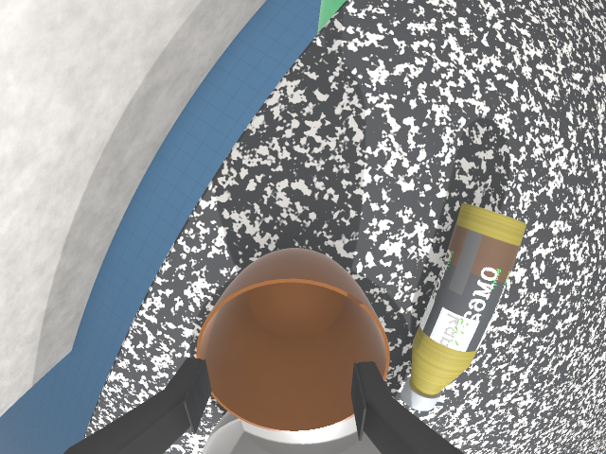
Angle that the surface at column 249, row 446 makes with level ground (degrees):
62°
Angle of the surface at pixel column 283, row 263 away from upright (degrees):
2°
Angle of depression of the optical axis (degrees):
79°
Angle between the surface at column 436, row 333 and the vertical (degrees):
31°
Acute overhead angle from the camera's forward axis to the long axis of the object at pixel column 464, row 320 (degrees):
15°
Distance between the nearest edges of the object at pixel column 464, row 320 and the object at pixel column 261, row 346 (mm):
48 millimeters
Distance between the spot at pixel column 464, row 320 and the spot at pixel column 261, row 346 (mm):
132 millimeters
